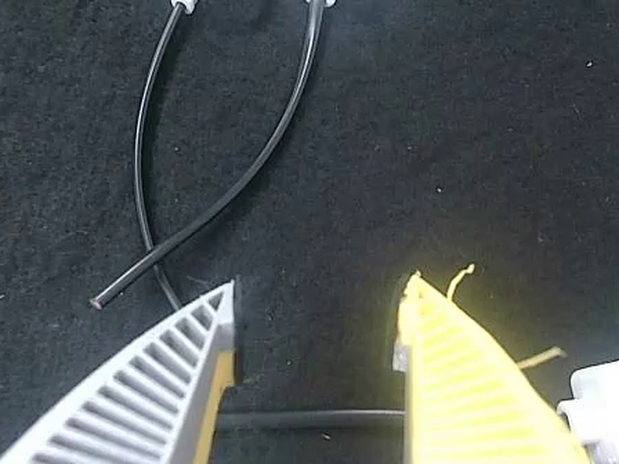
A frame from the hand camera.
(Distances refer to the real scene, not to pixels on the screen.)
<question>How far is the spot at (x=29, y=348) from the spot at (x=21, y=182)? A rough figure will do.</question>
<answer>5 centimeters</answer>
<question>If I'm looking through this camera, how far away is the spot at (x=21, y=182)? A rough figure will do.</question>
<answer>20 centimeters</answer>
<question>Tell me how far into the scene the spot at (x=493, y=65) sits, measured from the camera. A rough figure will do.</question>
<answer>23 centimeters</answer>
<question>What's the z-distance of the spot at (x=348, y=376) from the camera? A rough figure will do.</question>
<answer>18 centimeters</answer>
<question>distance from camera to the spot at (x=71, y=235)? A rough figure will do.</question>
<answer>19 centimeters</answer>
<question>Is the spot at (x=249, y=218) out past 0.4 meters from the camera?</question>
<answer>no</answer>
